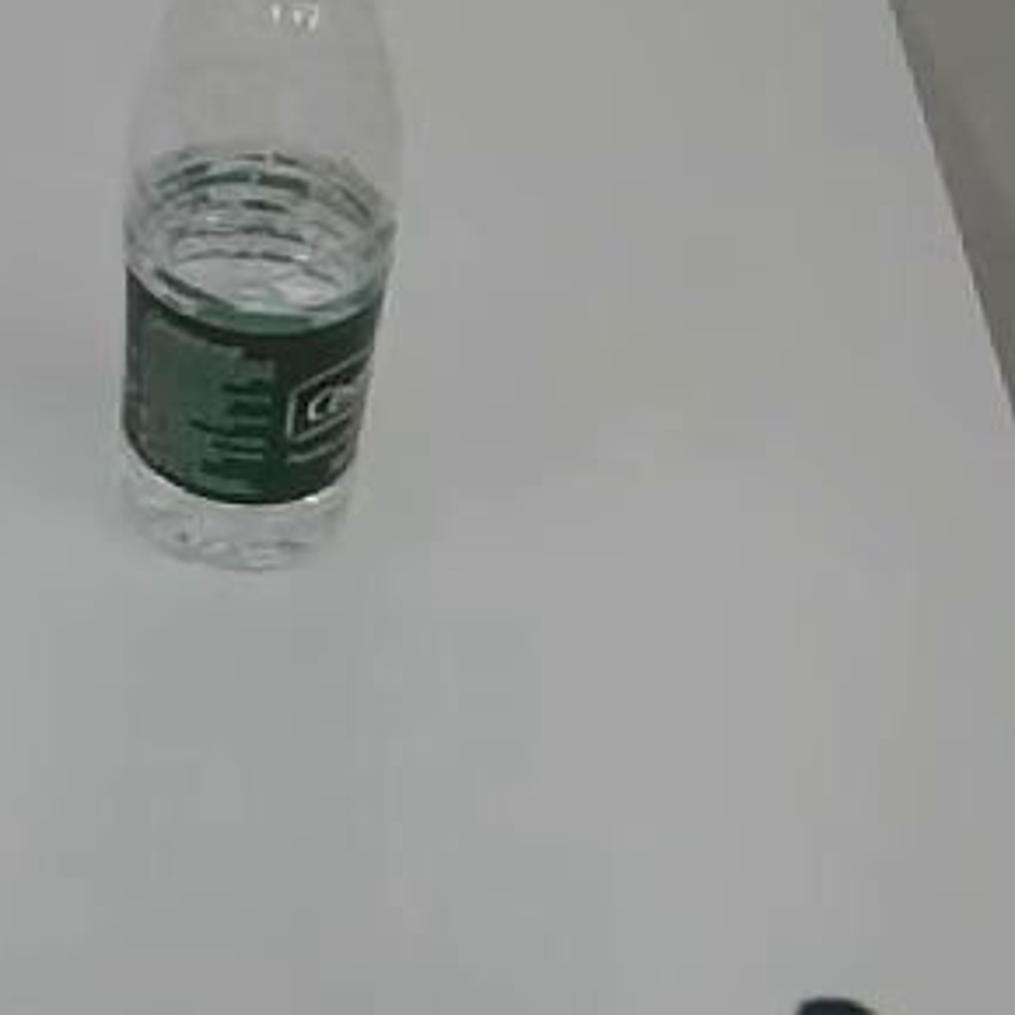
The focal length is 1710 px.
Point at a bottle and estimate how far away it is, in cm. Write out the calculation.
Position in the image: (267, 145)
Opposite edges: (126, 236), (388, 254)
Size in pixels = sqrt((388 - 126)^2 + (254 - 236)^2) = 263 px
Real size ≈ 5.8 cm
Depth = focal length * real size / size in pixels = 1710 * 5.8 / 263 = 37.7 cm
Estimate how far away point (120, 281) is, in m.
0.506
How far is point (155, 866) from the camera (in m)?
0.388
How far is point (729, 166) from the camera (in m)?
0.573
